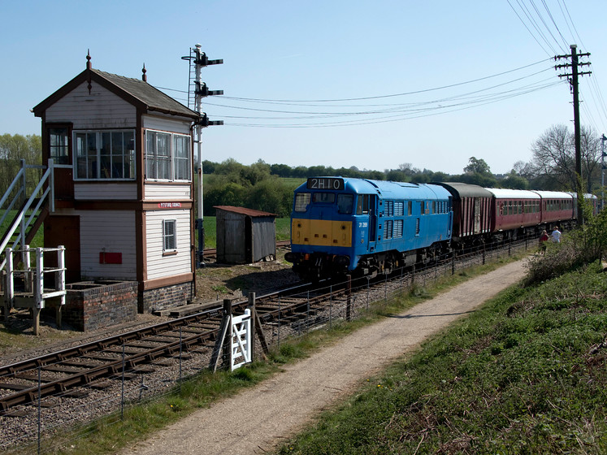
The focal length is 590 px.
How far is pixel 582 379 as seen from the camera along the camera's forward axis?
6.52 metres

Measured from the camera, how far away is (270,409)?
29.6 ft

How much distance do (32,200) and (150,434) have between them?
9.93 meters

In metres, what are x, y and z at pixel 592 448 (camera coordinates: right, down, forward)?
(2.39, 1.82, 4.92)

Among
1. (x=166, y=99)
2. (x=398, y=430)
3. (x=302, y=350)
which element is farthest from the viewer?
(x=166, y=99)

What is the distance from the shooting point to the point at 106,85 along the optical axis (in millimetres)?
16336

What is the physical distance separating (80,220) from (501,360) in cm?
1276

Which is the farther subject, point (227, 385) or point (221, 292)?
point (221, 292)

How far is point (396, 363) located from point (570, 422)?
5.99m

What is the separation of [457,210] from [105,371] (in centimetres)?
2152

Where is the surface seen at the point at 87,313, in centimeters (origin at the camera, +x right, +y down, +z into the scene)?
(-515, 204, 1403)

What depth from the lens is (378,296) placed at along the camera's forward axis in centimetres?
1814

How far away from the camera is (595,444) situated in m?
4.93

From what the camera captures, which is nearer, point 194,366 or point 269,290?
point 194,366

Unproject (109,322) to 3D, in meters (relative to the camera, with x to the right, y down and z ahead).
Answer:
(-4.84, 2.36, 14.66)

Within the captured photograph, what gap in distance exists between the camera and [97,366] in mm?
10842

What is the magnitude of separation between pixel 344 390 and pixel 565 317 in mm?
3872

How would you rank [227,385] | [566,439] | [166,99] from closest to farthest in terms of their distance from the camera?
[566,439], [227,385], [166,99]

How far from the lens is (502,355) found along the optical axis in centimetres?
846

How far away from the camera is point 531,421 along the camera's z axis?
5740 millimetres

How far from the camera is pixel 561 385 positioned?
6.53 m

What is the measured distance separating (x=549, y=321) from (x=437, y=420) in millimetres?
4132

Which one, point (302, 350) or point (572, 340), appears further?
point (302, 350)
